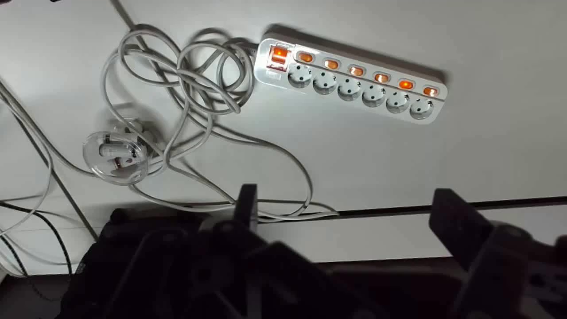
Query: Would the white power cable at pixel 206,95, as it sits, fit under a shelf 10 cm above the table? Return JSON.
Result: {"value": true}
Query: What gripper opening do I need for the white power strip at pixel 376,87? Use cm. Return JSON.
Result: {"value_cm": 7.9}
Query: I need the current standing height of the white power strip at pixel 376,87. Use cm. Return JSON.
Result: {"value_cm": 3.8}
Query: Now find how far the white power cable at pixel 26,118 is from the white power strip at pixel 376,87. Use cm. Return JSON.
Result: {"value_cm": 66.0}
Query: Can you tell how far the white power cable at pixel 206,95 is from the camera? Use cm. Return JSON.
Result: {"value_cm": 58.7}
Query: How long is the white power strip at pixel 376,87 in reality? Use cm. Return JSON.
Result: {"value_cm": 31.6}
